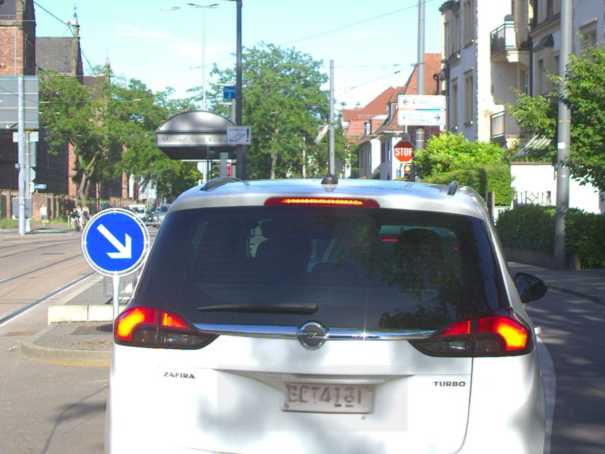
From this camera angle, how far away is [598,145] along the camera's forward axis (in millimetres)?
34831

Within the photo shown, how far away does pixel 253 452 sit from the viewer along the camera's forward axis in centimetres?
587

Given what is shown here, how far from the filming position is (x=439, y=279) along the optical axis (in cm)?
585

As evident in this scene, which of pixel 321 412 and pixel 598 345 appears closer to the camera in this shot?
pixel 321 412

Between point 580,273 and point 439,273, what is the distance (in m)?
26.9

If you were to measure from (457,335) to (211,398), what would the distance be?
962mm

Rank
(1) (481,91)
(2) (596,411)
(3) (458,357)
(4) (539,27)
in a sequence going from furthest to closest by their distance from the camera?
(1) (481,91)
(4) (539,27)
(2) (596,411)
(3) (458,357)

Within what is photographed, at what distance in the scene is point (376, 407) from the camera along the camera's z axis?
19.2 ft

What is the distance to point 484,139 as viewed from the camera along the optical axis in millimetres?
68792

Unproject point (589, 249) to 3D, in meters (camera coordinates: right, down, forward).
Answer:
(6.36, 0.50, 34.22)

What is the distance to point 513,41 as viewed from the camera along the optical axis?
65021 mm

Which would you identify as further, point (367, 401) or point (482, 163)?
point (482, 163)

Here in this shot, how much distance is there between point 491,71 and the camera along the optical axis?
220ft

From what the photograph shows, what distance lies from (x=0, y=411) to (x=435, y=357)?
628cm

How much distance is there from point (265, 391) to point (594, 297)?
21.2 metres

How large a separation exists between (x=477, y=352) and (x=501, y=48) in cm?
6199

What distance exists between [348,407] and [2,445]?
4487 mm

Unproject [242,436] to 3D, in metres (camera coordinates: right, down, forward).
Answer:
(-0.23, 0.79, 5.87)

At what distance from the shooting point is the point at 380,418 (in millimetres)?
5906

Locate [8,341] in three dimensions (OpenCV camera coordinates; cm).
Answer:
(-322, 125, 1696)

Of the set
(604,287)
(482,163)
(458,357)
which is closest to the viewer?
(458,357)

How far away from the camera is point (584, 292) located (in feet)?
90.3

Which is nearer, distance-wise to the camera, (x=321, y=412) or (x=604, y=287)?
(x=321, y=412)
